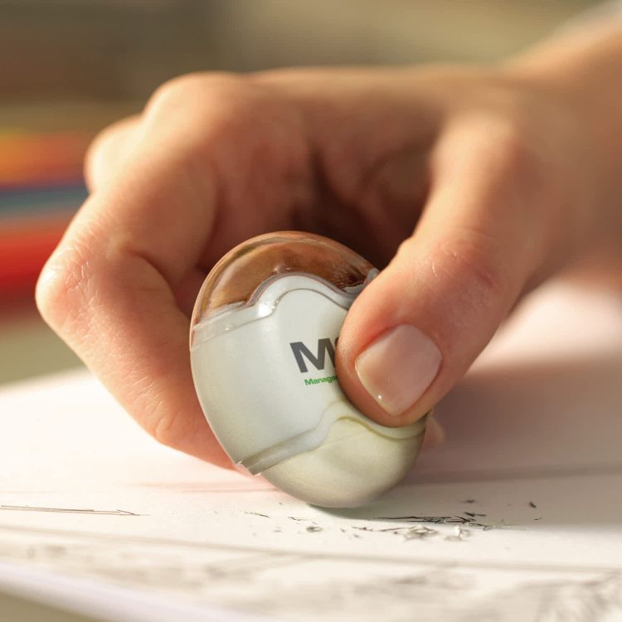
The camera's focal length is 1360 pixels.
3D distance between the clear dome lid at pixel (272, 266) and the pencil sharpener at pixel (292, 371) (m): 0.024
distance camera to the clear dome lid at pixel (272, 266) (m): 0.291
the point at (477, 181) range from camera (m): 0.346
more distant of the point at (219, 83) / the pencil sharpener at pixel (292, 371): point at (219, 83)
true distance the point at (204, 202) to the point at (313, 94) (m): 0.055
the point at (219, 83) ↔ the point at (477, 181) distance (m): 0.091
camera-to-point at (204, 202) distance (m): 0.367
